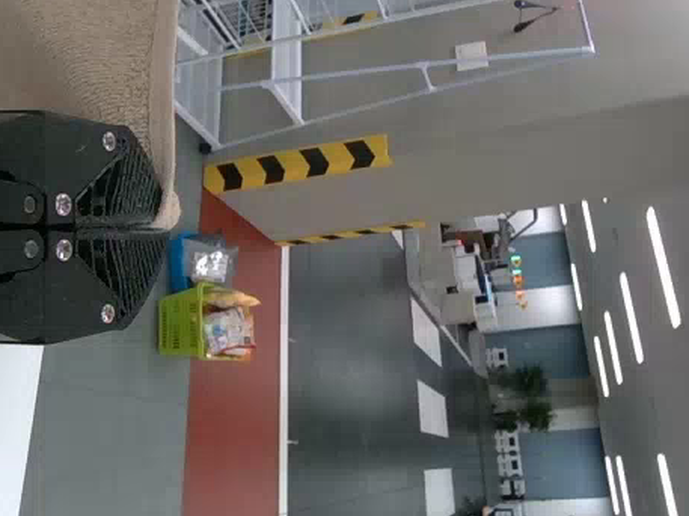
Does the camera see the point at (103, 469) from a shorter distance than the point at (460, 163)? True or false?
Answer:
true
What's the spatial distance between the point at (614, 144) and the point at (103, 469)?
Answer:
approximately 2.12 m
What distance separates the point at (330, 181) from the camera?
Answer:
approximately 2.50 m
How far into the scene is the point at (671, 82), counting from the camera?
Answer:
approximately 2.00 m
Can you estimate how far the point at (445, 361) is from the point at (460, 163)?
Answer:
approximately 6.67 m
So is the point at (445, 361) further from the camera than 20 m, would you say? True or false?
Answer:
false
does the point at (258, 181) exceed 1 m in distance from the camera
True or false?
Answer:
true
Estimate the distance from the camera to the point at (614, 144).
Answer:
approximately 2.28 m
